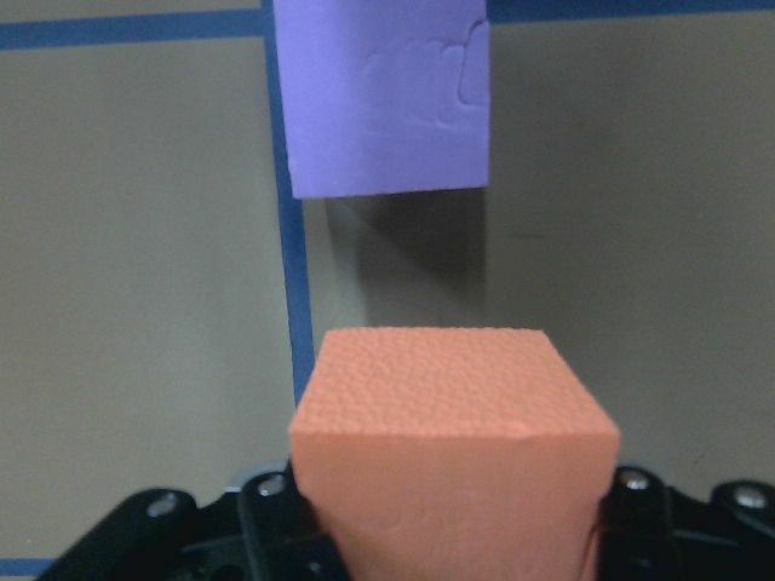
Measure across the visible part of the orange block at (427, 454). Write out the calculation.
True size ≈ 5.9 cm
Edges: (292, 454), (615, 454)
Apparent size = 615 - 292 = 323 px
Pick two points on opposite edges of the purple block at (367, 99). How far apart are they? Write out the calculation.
True size ≈ 5.7 cm
Edges: (283, 99), (488, 99)
Apparent size = 488 - 283 = 205 px
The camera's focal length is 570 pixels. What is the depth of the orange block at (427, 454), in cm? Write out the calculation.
Depth = focal length * true size / apparent size = 570 * 5.9 / 323 = 10.4 cm
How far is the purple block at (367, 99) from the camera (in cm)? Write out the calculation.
Depth = focal length * true size / apparent size = 570 * 5.7 / 205 = 15.8 cm
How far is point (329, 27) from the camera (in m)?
0.151
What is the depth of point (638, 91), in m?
0.216
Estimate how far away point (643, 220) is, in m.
0.228
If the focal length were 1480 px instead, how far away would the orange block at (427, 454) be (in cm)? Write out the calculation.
Depth = focal length * true size / apparent size = 1480 * 5.9 / 323 = 27.0 cm
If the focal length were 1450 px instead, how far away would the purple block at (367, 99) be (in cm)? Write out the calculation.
Depth = focal length * true size / apparent size = 1450 * 5.7 / 205 = 40.3 cm
